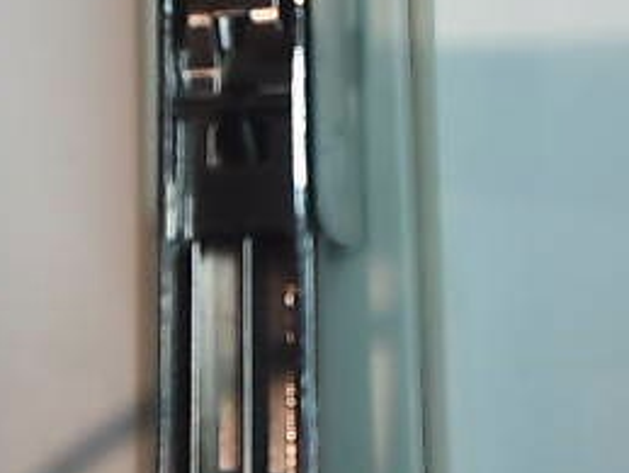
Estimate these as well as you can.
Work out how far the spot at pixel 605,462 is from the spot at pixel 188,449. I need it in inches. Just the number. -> 2.0
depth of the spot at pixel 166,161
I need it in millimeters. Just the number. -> 112
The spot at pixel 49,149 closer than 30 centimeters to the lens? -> yes
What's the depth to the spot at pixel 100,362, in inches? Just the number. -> 5.5
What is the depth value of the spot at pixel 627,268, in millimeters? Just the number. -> 130
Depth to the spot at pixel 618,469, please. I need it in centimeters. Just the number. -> 12.8
